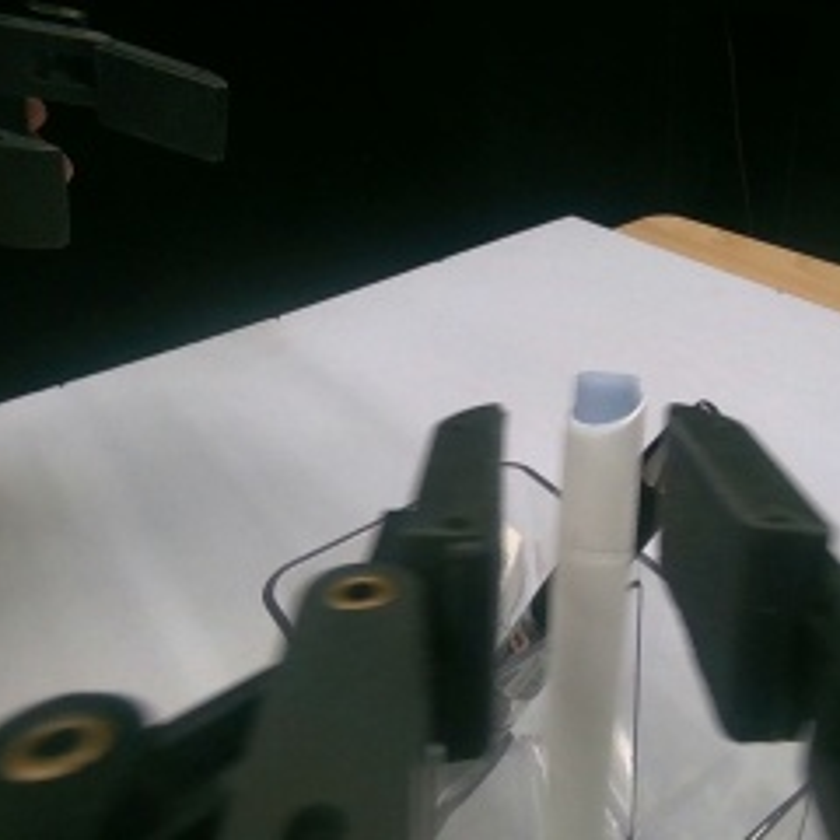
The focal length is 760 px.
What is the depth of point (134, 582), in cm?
29.2
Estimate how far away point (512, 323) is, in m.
0.455
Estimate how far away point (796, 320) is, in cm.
43.3
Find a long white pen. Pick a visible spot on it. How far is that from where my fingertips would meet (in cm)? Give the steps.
Where the fingertips would meet: pixel (563, 477), depth ≈ 11.2 cm
Long white pen: pixel (593, 547), depth ≈ 10.9 cm
Ahead = object depth - fingertip depth = 10.9 - 11.2 = -0.3 cm
Right of the fingertips ≈ 0.4 cm
Down from the fingertips ≈ 1.0 cm
Distance = √(ahead² + right² + down²) = √((-0.3)² + 0.4² + 1.0²) = 1.1 cm
